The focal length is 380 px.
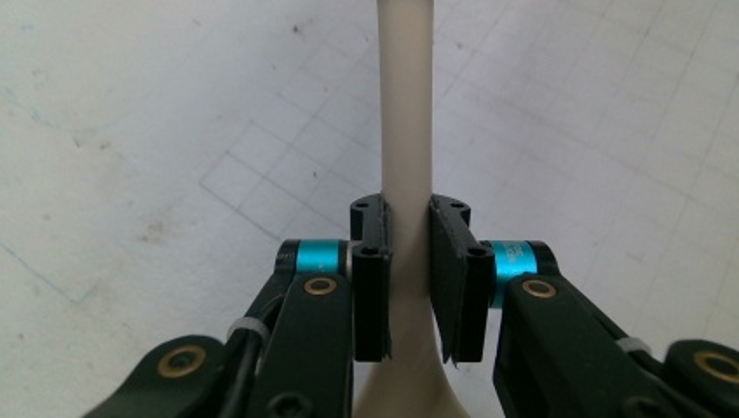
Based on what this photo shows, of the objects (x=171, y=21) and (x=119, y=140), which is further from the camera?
(x=171, y=21)

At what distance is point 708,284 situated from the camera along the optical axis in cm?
15.6

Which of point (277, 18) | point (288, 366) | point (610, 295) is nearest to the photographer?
point (288, 366)

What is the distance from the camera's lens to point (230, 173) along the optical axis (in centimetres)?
17.8

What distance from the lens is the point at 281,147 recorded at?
18.2cm

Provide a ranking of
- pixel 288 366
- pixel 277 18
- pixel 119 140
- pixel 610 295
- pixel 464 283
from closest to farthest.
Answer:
pixel 288 366
pixel 464 283
pixel 610 295
pixel 119 140
pixel 277 18

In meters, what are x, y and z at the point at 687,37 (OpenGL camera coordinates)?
(0.169, 0.091, -0.199)

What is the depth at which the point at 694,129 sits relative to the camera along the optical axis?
181 mm

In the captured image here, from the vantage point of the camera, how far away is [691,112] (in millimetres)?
184

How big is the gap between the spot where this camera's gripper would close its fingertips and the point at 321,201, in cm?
6.8

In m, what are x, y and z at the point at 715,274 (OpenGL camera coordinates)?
(0.145, -0.027, -0.158)

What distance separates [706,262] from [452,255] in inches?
5.85

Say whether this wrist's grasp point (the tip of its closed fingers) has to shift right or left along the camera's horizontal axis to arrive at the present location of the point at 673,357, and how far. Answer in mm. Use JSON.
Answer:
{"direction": "right", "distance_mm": 35}

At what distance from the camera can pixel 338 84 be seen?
0.194 m

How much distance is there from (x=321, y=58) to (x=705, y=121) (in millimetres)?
193

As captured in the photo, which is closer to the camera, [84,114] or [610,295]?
[610,295]

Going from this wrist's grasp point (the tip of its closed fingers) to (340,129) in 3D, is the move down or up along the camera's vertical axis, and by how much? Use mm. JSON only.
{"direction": "up", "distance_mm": 46}

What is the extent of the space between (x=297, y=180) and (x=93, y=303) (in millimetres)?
101

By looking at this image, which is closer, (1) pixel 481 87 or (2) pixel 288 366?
(2) pixel 288 366

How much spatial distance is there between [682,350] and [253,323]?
0.222ft

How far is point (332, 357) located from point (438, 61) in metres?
0.179

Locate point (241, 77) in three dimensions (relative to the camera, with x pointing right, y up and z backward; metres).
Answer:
(-0.067, 0.069, -0.197)

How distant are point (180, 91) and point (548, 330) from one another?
20.2cm

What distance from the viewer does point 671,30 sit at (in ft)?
0.661

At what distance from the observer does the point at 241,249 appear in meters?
0.166

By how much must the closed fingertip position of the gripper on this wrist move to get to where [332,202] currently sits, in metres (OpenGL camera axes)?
(-0.027, 0.010, -0.058)

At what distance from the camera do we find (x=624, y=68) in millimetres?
194
